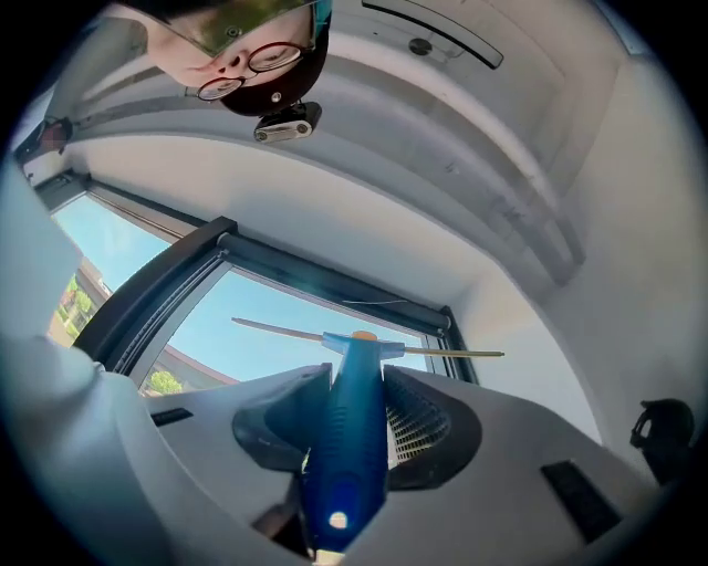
Query: For this image, determine the depth of the point at [320, 260]. (Unit: m)
Result: Roughly 0.507 m.
Query: Estimate how far from the lens the point at [353, 406] is. (Unit: m)
Result: About 0.088 m.
Query: depth of the point at [360, 275]
(Unit: m)
Result: 0.537 m from the camera.
